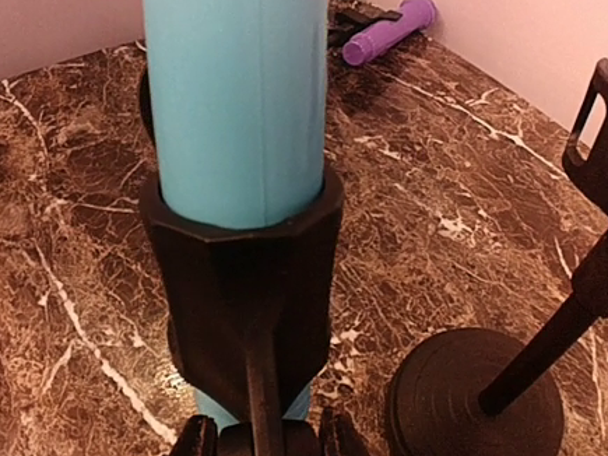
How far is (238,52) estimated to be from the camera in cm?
6.7

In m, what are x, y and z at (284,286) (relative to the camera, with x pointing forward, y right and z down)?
(0.086, -0.003, 0.010)

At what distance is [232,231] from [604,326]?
0.340 meters

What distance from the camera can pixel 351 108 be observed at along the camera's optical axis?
1.487 feet

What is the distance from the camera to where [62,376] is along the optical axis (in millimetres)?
243

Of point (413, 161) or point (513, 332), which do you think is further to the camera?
point (413, 161)

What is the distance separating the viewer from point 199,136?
7.4cm

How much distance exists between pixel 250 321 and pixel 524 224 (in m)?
0.345

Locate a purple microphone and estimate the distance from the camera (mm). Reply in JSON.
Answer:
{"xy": [392, 27], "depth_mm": 498}

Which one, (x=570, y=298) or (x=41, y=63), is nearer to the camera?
(x=570, y=298)

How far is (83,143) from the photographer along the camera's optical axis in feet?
1.239

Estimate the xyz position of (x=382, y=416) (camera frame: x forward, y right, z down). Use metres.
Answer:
(0.256, 0.045, 0.106)

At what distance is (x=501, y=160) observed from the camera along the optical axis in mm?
426

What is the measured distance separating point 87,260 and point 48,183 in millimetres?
90

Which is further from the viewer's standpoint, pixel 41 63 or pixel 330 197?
pixel 41 63

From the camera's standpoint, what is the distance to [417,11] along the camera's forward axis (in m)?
0.554

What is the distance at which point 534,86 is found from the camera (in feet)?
1.722

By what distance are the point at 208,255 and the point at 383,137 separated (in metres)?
0.368
